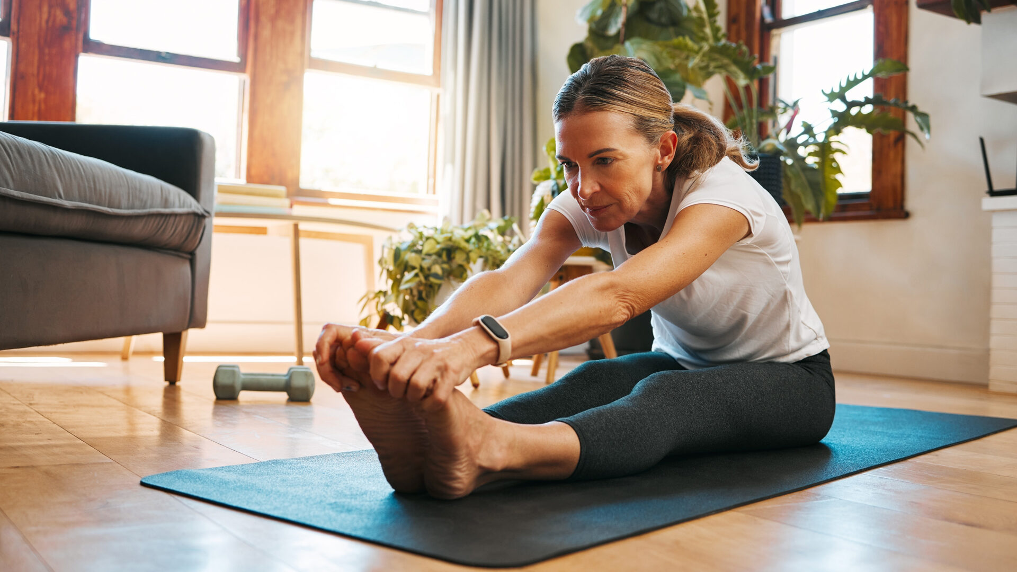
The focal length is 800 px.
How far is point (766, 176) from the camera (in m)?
3.041
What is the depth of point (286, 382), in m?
1.971
